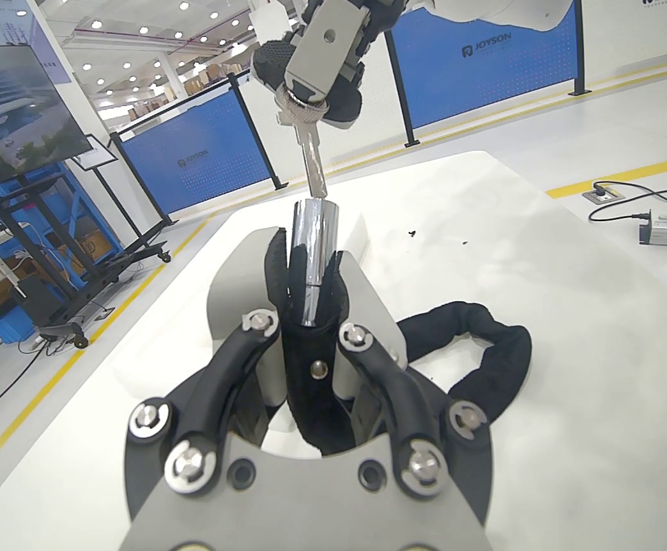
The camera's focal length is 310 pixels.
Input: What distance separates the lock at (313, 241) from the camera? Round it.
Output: 0.12 metres or so.
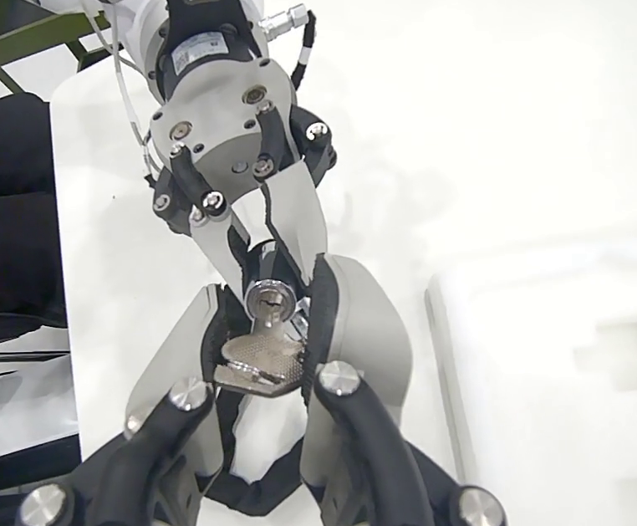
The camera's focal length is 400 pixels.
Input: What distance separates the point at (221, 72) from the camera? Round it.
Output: 0.20 metres or so.
